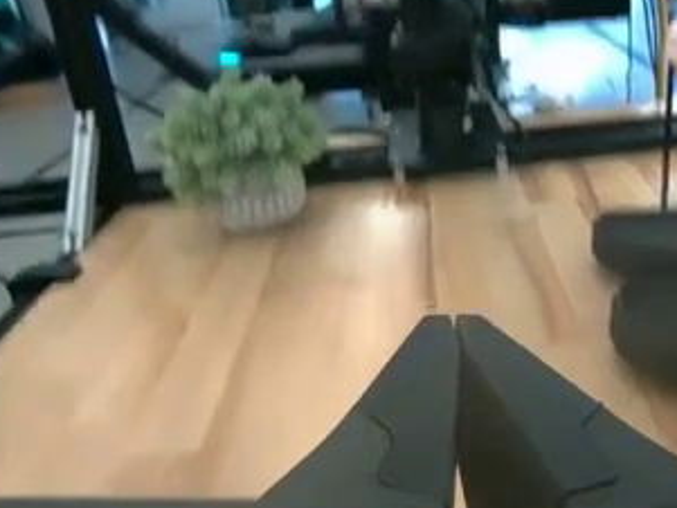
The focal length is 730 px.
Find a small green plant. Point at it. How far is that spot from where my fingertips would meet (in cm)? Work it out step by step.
Where the fingertips would meet: pixel (463, 337), depth ≈ 10.9 cm
Small green plant: pixel (241, 133), depth ≈ 62.1 cm
Ahead = object depth - fingertip depth = 62.1 - 10.9 = 51.2 cm
Right of the fingertips ≈ -13.8 cm
Down from the fingertips ≈ -8.5 cm
Distance = sqrt(ahead^2 + right^2 + down^2) = sqrt(51.2^2 + (-13.8)^2 + (-8.5)^2) = 53.7 cm
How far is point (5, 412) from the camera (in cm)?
47.0
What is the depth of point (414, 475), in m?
0.061
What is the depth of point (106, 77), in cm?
76.0
